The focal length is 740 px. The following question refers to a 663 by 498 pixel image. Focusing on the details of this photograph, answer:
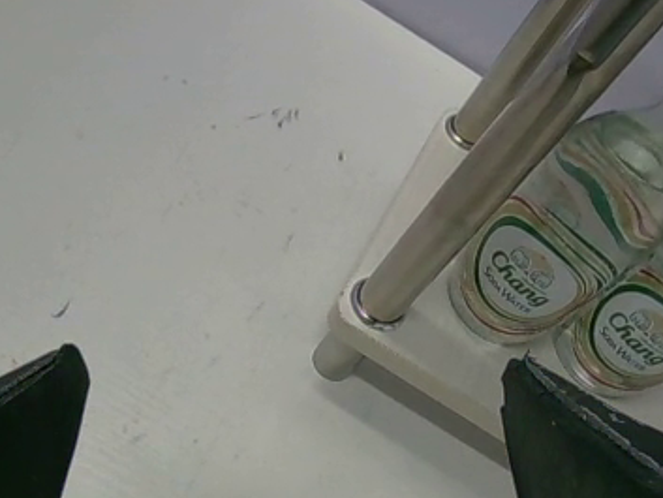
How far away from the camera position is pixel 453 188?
0.992 feet

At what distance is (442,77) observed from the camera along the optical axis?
607mm

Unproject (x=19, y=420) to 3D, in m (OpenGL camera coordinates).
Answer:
(-0.050, -0.028, -0.116)

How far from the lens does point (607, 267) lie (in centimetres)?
33.2

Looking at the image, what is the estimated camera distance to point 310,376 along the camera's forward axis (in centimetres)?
41.1

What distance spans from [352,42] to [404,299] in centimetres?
30.1

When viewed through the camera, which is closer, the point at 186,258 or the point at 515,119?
the point at 515,119

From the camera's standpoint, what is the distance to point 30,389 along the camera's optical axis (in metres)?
0.12

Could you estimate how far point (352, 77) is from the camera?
56.5 cm

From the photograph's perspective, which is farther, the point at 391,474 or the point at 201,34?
the point at 201,34

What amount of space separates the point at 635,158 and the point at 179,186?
262mm

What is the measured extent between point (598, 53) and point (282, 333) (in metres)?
0.24

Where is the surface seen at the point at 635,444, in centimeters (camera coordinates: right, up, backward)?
(4.1, -2.6, -9.7)

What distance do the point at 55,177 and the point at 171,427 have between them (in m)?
0.16

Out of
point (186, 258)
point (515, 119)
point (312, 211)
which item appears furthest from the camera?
point (312, 211)

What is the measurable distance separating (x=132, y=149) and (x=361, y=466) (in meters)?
0.23

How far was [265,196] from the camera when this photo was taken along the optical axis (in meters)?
0.47

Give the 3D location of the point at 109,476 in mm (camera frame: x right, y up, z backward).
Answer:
(-105, -108, -342)

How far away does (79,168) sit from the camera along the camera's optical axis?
433 millimetres

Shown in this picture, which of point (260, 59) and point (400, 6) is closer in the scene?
point (260, 59)

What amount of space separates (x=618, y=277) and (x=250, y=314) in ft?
0.65

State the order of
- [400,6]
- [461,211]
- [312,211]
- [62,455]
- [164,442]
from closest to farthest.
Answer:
[62,455]
[461,211]
[164,442]
[312,211]
[400,6]

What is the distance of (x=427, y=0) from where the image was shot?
0.61m
